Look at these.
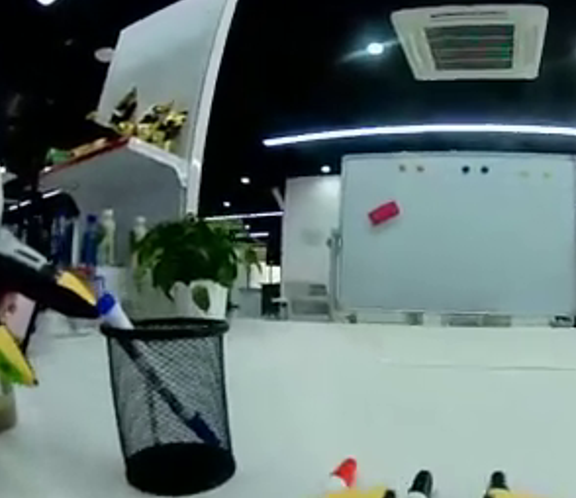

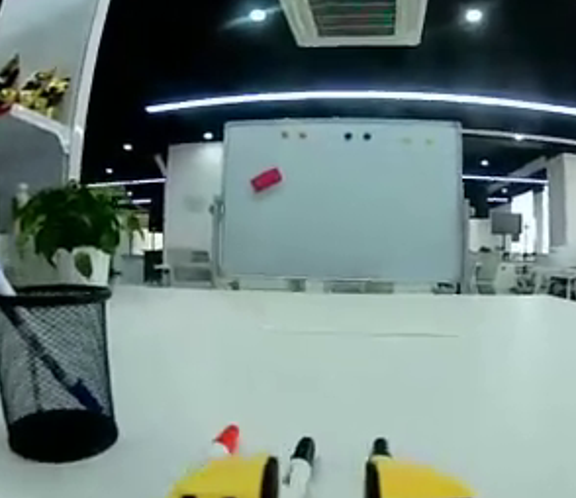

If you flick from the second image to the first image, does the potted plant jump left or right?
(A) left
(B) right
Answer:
(B) right
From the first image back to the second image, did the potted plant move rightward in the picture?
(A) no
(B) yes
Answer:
(A) no
